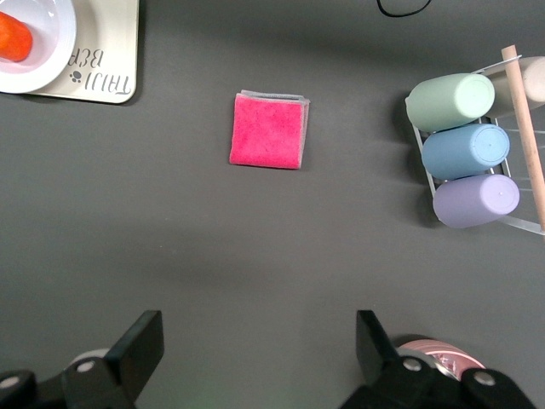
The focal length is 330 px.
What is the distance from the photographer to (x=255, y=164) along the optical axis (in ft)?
1.845

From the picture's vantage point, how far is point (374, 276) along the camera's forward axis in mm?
598

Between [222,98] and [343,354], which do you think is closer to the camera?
[222,98]

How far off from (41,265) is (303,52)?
0.614 metres

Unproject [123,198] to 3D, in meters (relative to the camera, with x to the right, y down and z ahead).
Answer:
(-0.274, -0.014, 0.591)

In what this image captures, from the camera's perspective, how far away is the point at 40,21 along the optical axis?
21.52 inches

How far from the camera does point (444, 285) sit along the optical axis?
59.6cm

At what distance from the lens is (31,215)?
0.603 metres

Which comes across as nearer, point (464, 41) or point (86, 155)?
point (464, 41)

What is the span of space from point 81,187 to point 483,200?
0.642 metres

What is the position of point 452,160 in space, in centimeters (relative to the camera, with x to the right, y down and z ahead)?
(24.3, -6.2, 44.9)

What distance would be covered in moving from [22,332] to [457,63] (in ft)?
3.061

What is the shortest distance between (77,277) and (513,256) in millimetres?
803

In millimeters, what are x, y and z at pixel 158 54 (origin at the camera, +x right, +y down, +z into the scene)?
(-196, -255, 550)

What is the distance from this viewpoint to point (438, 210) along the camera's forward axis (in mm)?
509

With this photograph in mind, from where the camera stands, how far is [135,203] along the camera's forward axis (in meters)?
0.592

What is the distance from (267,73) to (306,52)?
0.073m

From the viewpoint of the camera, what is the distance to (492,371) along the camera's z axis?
0.317 ft

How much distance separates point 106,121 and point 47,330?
0.423 m

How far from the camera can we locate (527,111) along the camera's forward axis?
39.1 cm

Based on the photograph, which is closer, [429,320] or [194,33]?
[194,33]
